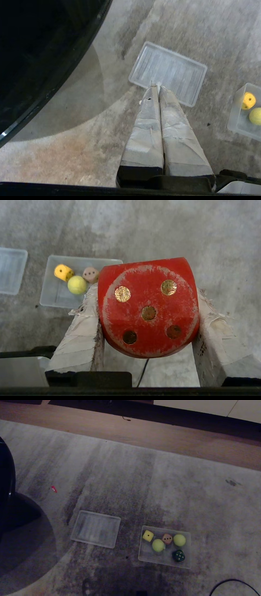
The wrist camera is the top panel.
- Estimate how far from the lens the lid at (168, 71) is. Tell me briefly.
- The lid at (168, 71) sits about 68.9 cm away.
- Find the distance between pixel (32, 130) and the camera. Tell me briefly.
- I'd estimate 62.7 cm.
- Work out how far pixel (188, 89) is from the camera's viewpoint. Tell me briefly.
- Estimated at 67.2 cm.
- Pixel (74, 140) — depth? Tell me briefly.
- The camera is 62.1 cm from pixel (74, 140).
